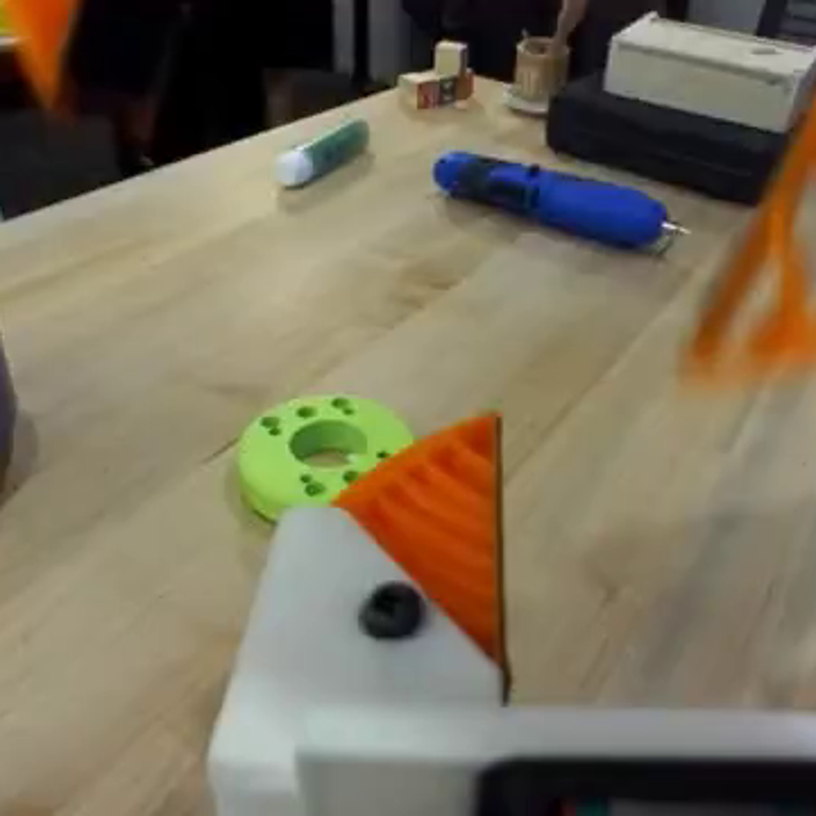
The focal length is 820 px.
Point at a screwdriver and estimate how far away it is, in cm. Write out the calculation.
Position in the image: (601, 211)
Endpoints: (434, 170), (685, 232)
Size in the image = sqrt((685 - 434)^2 + (232 - 170)^2) = 259 px
True size: about 22.4 cm
Depth = focal length * true size / size in the image = 820 * 22.4 / 259 = 70.9 cm
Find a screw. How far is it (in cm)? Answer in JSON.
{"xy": [395, 608], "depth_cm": 12.5}
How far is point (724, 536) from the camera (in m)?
0.416
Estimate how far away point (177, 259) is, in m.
0.598
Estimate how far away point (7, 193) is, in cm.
271.8
